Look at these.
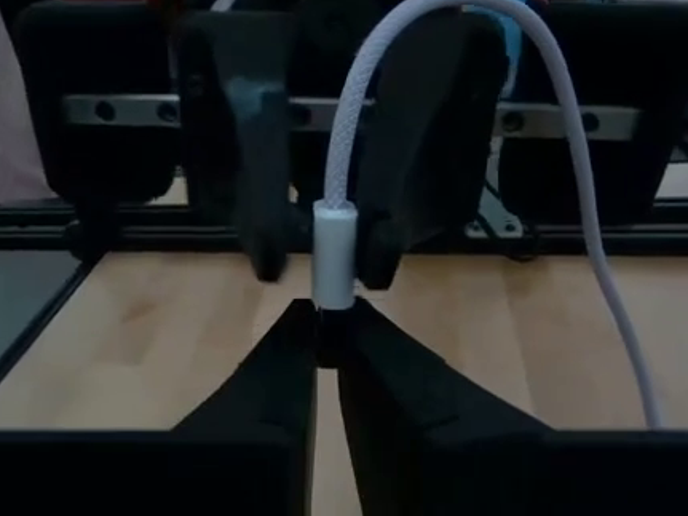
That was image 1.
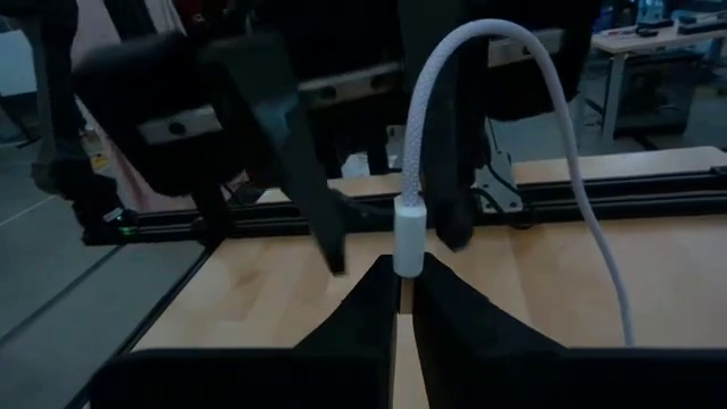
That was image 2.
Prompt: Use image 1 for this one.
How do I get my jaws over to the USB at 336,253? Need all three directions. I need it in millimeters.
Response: Right: 1 millimetre / up: 19 millimetres / back: 9 millimetres

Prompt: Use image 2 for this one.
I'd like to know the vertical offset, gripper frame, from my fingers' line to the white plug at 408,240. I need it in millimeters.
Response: Up: 18 millimetres

